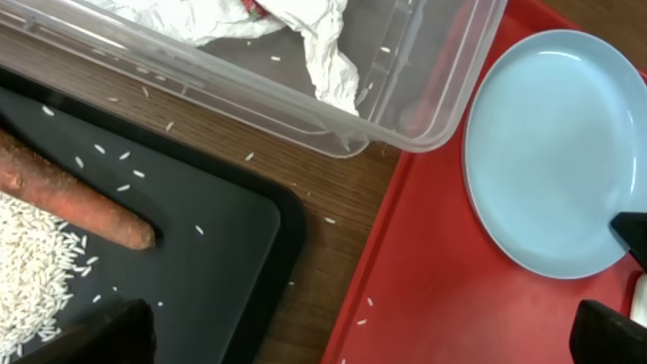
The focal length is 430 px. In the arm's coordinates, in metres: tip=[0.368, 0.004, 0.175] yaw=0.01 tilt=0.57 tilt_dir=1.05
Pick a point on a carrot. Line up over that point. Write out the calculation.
Carrot: pixel (32, 175)
Spot straight below the gripper: (273, 232)
Offset right in the picture ≈ -0.120 m
Offset up in the picture ≈ 0.033 m
Picture right, in the arm's axes = (cos(yaw), sin(yaw)) = (cos(0.01), sin(0.01)) = (1.000, 0.010)
Picture up, in the arm's axes = (-sin(yaw), cos(yaw)) = (-0.010, 1.000)
Move = offset right * picture right + offset up * picture up = -0.120 * (1.000, 0.010) + 0.033 * (-0.010, 1.000) = (-0.120, 0.032) m
Goal = tip + move = (0.368, 0.004) + (-0.120, 0.032) = (0.248, 0.036) m
Distance to move = sqrt((-0.120)^2 + 0.032^2) = 0.124 m
Lined up already (within 0.02 m)? 0.124 >= 0.02, so no
